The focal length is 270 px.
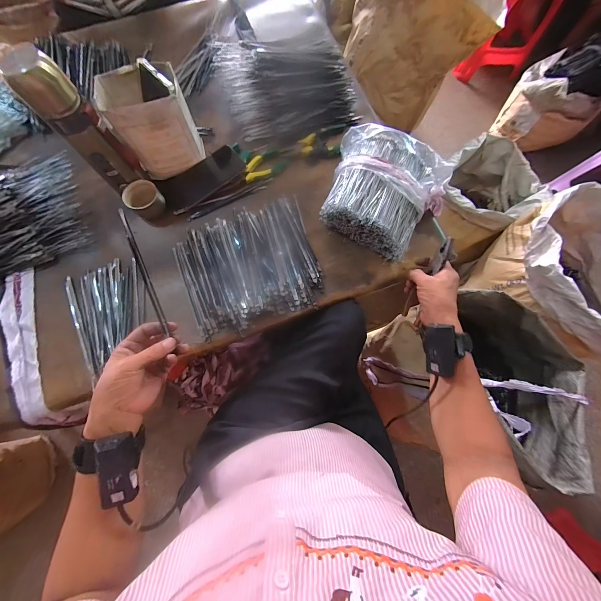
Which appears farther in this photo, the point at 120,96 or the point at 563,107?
the point at 563,107

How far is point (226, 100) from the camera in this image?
0.575m

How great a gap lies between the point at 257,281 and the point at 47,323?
0.379 metres

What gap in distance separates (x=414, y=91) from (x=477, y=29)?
23.5 cm

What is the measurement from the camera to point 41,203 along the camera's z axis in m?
0.486

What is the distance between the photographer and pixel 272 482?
1.028 feet

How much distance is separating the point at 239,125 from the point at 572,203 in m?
0.855

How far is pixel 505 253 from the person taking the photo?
67.5cm

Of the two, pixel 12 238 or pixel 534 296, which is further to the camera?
pixel 534 296

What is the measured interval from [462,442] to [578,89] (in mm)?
1547

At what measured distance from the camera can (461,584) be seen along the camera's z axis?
0.579 ft

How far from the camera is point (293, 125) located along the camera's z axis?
554mm

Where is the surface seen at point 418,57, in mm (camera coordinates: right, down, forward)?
(364, -748, 806)

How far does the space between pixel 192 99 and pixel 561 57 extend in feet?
4.929

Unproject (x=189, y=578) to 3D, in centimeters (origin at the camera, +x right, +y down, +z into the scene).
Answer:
(-8.5, 21.5, 21.4)

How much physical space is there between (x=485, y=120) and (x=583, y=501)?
192.3cm

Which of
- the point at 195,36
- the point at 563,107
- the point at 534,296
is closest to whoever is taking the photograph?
the point at 534,296

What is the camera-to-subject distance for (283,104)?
1.769 feet

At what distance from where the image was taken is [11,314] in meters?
0.480

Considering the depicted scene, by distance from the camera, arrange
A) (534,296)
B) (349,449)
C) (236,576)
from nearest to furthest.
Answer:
(236,576)
(349,449)
(534,296)

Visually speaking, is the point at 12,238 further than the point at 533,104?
No

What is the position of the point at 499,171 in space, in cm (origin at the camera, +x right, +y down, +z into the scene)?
(66.1, -42.9, 87.4)

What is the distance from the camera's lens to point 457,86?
1357 mm
